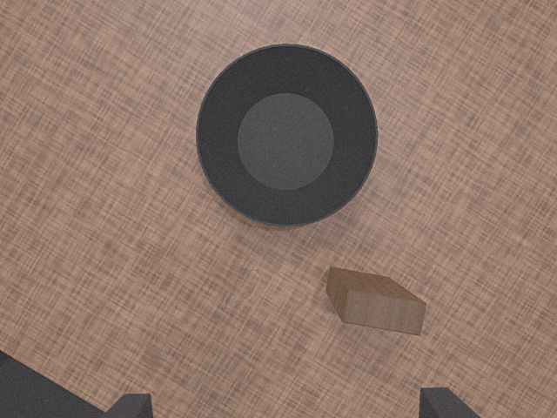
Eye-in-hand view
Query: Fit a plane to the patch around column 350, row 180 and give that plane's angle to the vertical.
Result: 35 deg
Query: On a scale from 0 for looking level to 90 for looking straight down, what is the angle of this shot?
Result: 88 deg
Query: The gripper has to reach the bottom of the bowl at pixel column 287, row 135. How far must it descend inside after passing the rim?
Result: 3 centimeters
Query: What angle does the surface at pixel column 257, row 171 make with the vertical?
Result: 90 deg
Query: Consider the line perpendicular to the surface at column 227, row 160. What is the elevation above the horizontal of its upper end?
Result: 41 deg
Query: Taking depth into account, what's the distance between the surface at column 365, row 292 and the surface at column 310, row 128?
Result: 12 centimeters
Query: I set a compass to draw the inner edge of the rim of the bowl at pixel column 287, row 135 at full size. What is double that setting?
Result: 11 centimeters
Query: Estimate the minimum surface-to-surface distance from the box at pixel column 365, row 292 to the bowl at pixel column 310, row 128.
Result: 4 centimeters
